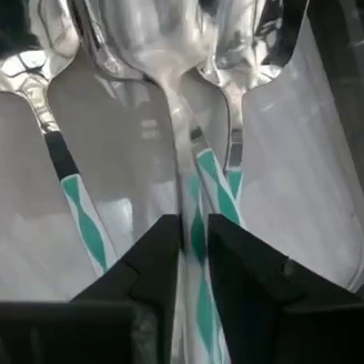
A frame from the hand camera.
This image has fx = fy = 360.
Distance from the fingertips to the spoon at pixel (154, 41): 2 inches.
